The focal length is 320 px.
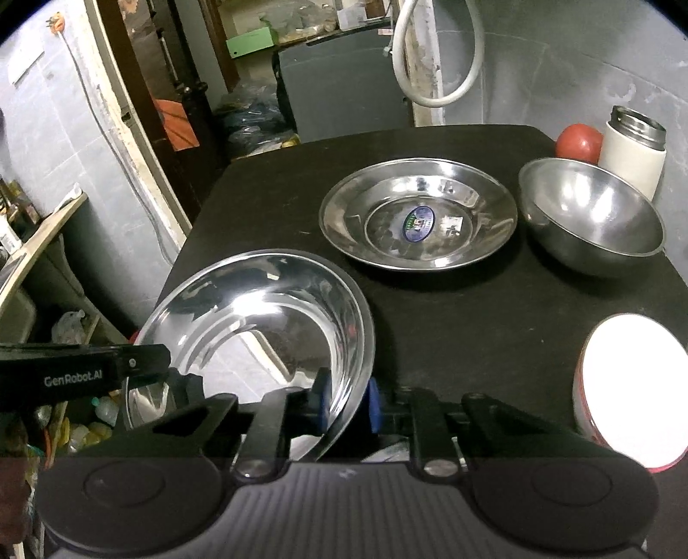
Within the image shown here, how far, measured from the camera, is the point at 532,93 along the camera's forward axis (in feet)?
1.176

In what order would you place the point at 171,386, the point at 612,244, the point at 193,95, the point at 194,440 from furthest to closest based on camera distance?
the point at 193,95 > the point at 612,244 > the point at 171,386 > the point at 194,440

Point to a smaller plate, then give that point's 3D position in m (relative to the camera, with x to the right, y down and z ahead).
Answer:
(419, 219), at (0.058, -0.068, 0.261)

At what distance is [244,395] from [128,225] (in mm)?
872

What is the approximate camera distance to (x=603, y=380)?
11.3cm

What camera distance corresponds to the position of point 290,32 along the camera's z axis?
1.243m

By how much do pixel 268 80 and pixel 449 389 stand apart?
5.868 ft

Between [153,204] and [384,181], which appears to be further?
[153,204]

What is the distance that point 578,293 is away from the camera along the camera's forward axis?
0.615 feet

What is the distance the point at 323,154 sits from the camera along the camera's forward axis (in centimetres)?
39.4

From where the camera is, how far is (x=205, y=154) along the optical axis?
127.9 cm

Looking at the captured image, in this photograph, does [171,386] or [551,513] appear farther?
[171,386]

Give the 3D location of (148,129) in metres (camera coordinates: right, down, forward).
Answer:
(-0.533, -0.452, 0.634)

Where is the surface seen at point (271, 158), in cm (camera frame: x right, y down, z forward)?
(-11.4, -20.4, 42.1)

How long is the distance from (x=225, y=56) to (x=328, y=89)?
1037 millimetres

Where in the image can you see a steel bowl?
(591, 215)

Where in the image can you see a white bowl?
(632, 389)

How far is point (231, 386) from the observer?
179mm

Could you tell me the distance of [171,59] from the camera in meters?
0.911

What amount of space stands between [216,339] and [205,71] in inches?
74.91
